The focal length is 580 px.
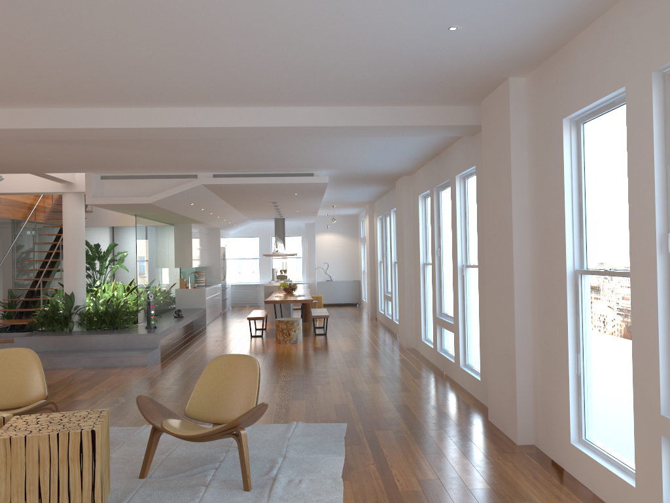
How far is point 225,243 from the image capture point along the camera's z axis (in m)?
16.5

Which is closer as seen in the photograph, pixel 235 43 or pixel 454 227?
pixel 235 43

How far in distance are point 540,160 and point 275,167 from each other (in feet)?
14.7

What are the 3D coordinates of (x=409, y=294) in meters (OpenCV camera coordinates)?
(1.17, 0.67, 9.13)

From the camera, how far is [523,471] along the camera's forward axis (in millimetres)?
3864

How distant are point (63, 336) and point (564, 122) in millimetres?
7599

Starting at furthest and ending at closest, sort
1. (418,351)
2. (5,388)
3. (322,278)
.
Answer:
(322,278), (418,351), (5,388)

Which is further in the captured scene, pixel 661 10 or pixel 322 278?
pixel 322 278

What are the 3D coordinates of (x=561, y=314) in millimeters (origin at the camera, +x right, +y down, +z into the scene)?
(1521, 420, 3904)

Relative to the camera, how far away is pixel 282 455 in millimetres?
4231

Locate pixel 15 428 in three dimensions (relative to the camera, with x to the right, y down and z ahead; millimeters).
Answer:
(-1826, 1007, 3315)

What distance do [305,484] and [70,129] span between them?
3.61 metres

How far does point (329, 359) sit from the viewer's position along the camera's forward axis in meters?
8.23

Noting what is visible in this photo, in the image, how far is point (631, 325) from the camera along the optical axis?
3.07 m

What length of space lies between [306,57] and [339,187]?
659 cm

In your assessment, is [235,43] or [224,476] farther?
[224,476]

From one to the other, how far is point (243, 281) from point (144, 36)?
49.2 ft

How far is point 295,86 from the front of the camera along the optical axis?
456 cm

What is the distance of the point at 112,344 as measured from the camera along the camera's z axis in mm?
8630

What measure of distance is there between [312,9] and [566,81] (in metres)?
1.74

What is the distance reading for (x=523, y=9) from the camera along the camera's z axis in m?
3.20

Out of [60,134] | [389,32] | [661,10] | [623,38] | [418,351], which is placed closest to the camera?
[661,10]

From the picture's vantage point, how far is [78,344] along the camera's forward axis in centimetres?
860
